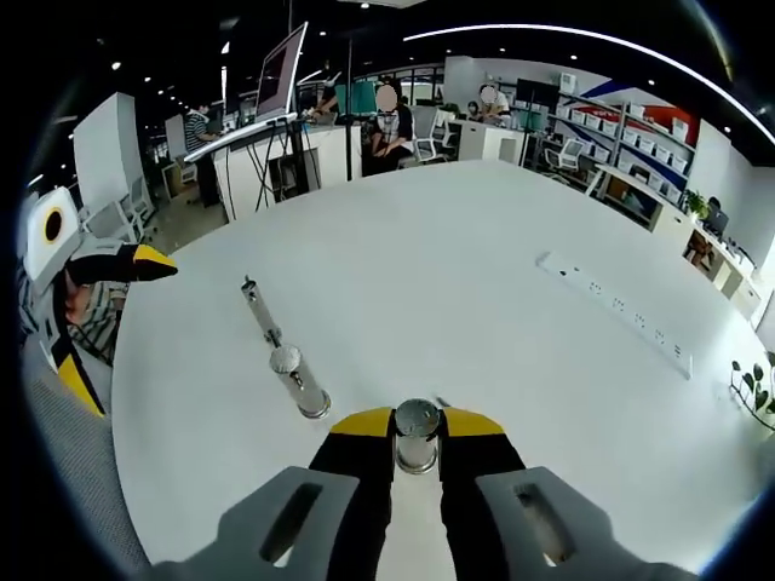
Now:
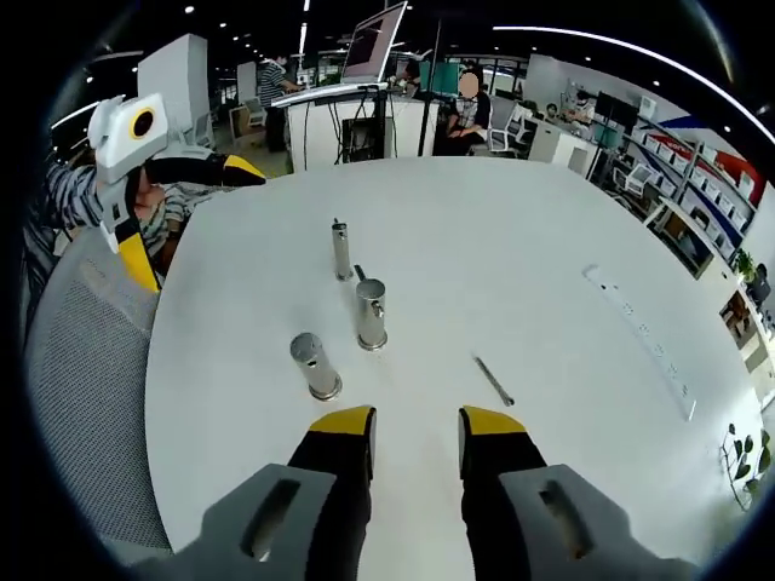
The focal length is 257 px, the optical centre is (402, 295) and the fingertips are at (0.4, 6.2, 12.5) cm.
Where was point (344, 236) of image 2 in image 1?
[256, 296]
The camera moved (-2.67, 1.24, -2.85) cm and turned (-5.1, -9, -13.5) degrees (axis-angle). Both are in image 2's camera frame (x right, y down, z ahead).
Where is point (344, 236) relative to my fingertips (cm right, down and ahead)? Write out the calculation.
Same point in image 1: (256, 296)
Lens distortion: too large to triangulate
Depth ≈ 22.0 cm
Right of the camera ≈ -5.2 cm
Down from the camera ≈ -5.3 cm
From the fingertips = (right, down, depth) − fingertips = (-5.2, -5.3, 22.0) − (0.4, 6.2, 12.5) = (-5.6, -11.5, 9.5) cm
Between the fingers? no
